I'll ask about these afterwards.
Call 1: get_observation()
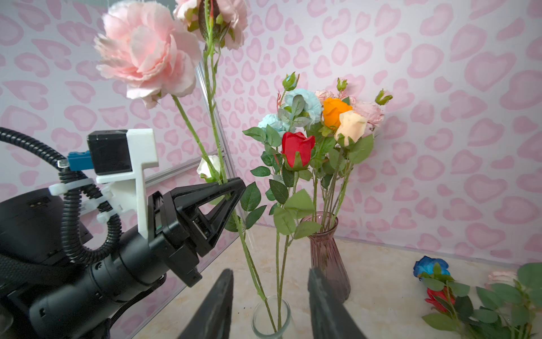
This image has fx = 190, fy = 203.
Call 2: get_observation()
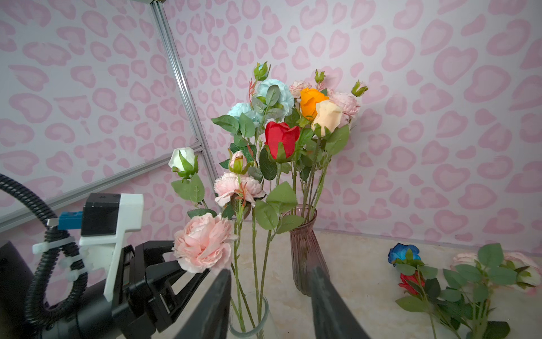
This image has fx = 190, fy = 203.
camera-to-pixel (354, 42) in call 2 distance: 0.520 meters
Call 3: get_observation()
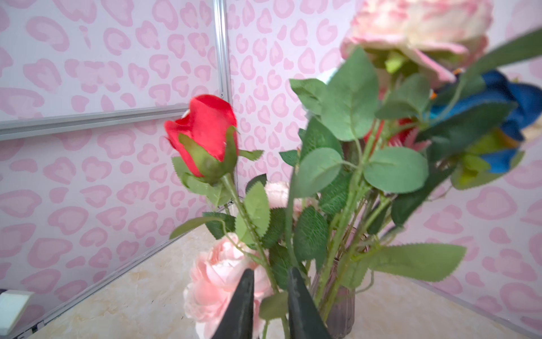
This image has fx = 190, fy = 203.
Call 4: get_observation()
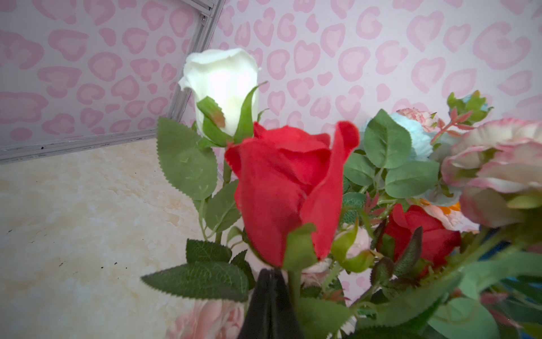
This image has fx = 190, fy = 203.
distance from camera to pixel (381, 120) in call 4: 0.146 meters
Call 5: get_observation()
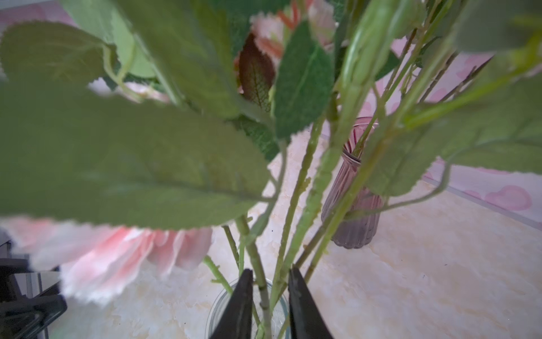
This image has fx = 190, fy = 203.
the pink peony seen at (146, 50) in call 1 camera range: 0.147 meters
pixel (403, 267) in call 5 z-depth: 0.335 meters
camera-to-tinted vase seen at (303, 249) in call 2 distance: 0.475 meters
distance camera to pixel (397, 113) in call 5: 0.064 meters
